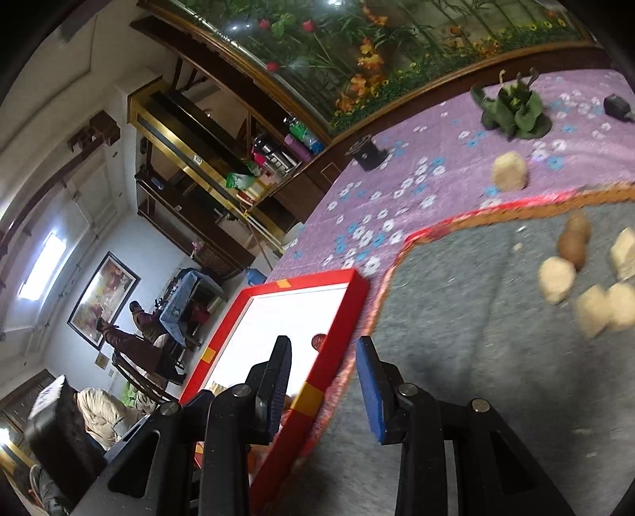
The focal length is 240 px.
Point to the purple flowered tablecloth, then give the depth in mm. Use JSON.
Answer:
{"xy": [397, 191], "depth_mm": 348}

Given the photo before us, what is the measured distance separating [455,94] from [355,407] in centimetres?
130.6

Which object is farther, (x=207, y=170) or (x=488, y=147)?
(x=207, y=170)

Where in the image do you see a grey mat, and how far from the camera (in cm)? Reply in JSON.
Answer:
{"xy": [457, 318], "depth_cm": 15.5}

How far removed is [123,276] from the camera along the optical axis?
3.745 m

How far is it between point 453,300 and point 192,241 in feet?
15.850

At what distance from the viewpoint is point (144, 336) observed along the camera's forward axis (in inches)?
116.93

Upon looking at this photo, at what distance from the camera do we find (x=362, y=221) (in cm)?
36.6

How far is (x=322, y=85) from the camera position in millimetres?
1095

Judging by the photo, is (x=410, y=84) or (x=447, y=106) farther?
(x=410, y=84)

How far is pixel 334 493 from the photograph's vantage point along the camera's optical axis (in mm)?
124

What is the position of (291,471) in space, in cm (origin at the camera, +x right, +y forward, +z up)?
(-2.3, 15.7, -15.5)

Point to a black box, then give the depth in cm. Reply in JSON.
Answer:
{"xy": [369, 153], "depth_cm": 46.1}

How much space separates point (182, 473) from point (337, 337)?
0.178 metres

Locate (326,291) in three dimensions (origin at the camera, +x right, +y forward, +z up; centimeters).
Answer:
(0.8, 29.7, -1.1)

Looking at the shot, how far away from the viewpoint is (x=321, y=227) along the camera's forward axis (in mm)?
468

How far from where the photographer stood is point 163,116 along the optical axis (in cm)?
154.2

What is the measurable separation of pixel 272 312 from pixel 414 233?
8.94 inches

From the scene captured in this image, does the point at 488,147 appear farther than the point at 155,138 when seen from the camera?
No

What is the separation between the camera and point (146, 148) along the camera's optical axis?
228.7 cm
